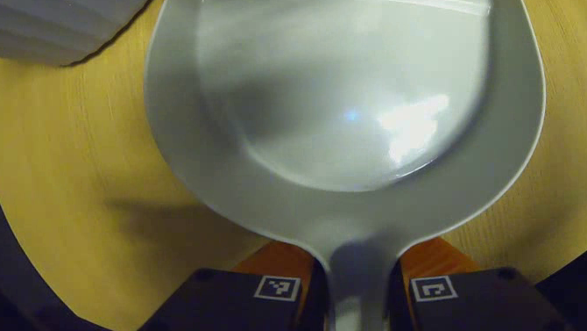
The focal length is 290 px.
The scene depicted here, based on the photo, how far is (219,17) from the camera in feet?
0.470

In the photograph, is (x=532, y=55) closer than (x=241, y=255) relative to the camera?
Yes

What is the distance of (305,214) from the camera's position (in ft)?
0.448

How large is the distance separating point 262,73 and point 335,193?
3.41 inches

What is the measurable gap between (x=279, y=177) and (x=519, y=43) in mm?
167

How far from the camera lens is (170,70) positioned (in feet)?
0.430

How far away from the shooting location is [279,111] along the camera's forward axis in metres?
0.154

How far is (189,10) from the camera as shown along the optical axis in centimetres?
13.5

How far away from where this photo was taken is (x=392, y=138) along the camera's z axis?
14.7 cm

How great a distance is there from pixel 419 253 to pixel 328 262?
38 mm

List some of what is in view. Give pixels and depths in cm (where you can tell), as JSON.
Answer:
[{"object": "round yellow wood-grain desktop", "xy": [56, 148]}, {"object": "pale grey plastic dustpan", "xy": [344, 86], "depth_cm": 14.7}]

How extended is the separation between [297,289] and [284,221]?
0.158 ft

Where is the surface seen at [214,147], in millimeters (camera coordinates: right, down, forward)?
(-42, -9, 144)

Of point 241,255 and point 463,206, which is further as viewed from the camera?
point 241,255

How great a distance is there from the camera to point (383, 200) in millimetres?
141

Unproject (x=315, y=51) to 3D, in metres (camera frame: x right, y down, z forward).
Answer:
(0.011, -0.072, 0.144)

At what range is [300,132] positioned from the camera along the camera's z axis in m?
0.154
